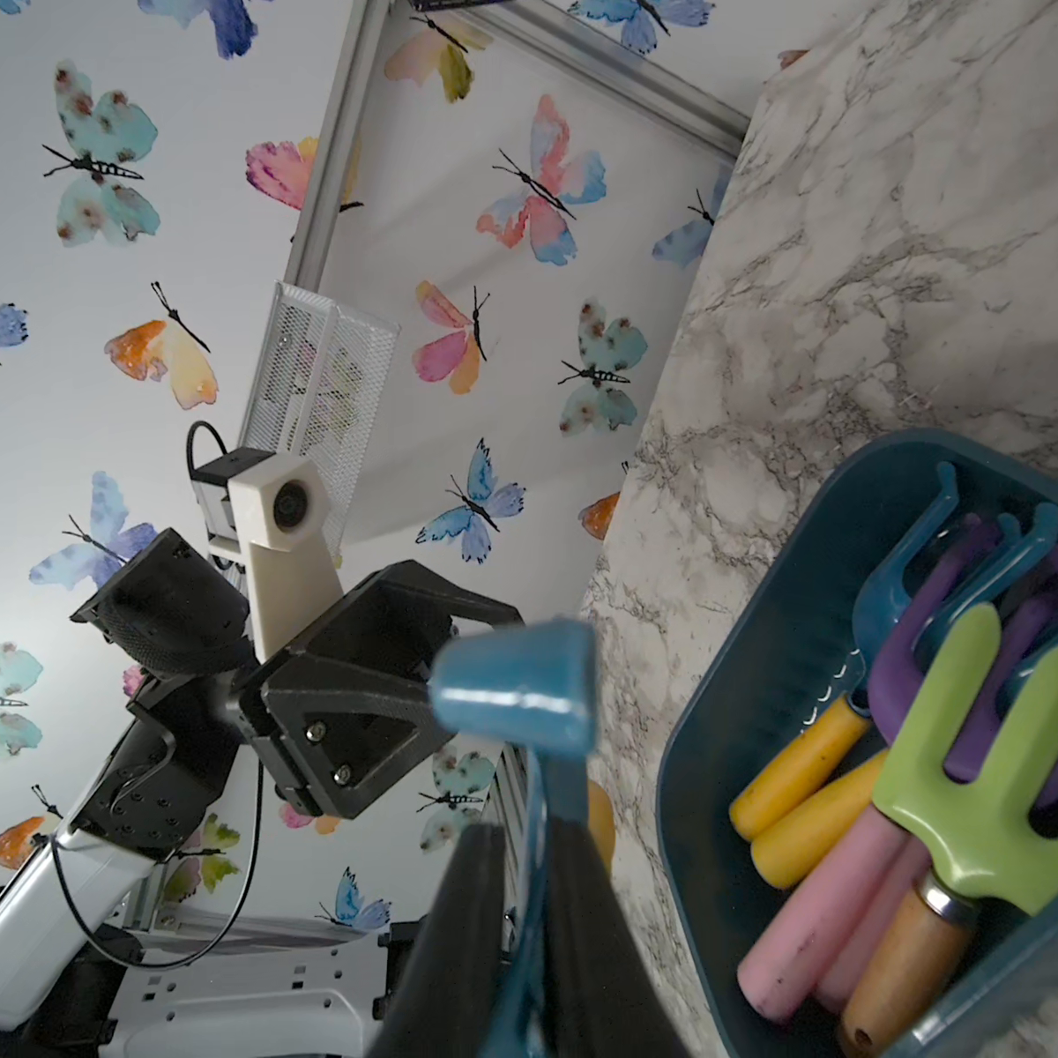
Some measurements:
approx. length of the pink handle at (806, 935) - 9.8 cm
lens-to-pink handle at (806, 935) distance - 25.2 cm
